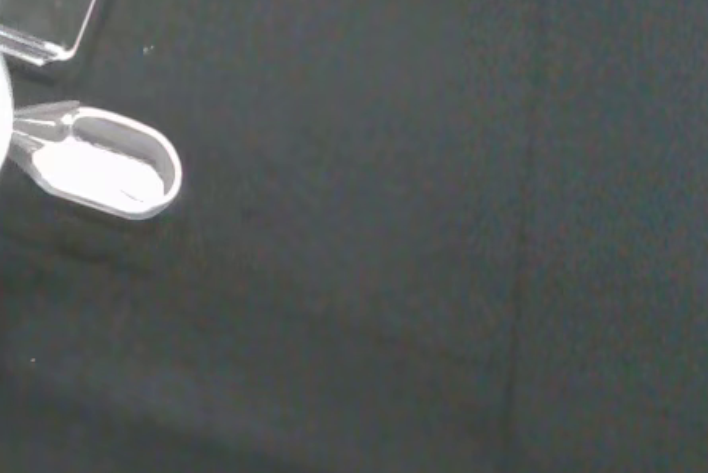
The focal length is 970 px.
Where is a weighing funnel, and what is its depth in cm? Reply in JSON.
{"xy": [101, 161], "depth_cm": 37.9}
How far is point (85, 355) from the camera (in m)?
0.353
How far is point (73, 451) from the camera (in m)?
0.340
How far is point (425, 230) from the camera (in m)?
0.412
